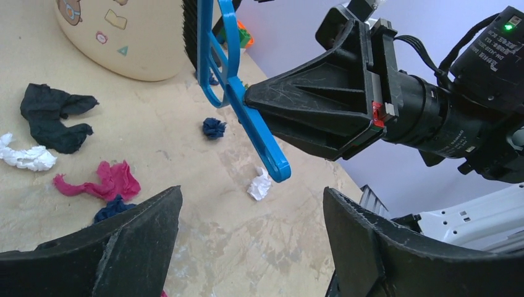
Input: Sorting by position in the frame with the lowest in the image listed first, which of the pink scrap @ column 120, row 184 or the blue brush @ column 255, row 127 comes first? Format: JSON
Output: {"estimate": "the pink scrap"}
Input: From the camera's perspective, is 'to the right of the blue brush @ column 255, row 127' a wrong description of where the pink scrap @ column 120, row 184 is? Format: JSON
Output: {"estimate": "yes"}
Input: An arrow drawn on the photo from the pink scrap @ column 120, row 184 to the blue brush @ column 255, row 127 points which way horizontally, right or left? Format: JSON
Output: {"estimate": "right"}
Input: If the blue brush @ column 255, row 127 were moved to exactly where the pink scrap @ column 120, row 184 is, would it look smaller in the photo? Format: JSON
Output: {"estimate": "yes"}
